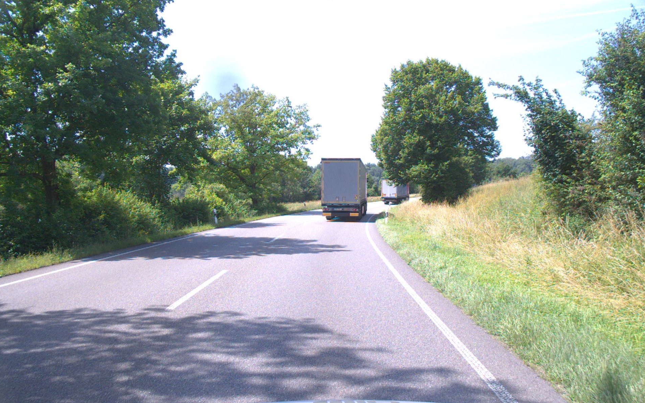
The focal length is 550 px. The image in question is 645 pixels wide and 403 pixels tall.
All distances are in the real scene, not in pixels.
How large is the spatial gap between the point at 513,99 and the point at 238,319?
36.7 ft

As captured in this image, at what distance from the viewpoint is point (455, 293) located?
867cm

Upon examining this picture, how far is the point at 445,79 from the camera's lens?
43771mm

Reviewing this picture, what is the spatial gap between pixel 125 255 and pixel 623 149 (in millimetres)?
12615

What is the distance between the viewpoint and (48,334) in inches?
245

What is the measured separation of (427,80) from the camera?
44.6 meters

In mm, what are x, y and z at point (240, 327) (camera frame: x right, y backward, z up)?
(-979, -6539, -1436)

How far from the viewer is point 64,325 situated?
6682mm

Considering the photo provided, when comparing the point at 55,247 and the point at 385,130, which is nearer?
the point at 55,247

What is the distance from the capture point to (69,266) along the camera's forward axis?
12586 millimetres

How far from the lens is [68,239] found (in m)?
16.6

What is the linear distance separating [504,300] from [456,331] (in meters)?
1.15

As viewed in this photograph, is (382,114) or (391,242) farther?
(382,114)

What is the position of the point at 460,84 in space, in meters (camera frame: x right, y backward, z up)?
(11.36, -44.77, 9.14)

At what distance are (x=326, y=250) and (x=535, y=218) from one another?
6.92m

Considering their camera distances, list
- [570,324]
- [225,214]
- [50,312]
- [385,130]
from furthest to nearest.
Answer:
[385,130] > [225,214] > [50,312] > [570,324]

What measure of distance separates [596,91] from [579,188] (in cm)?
245

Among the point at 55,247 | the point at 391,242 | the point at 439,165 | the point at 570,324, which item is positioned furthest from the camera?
the point at 439,165

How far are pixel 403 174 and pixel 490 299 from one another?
129 ft

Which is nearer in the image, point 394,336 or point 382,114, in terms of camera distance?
point 394,336

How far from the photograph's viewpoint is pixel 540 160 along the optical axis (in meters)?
15.5

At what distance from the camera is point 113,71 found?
675 inches

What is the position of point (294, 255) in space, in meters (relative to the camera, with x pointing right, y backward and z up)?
(-0.76, -14.84, -1.41)
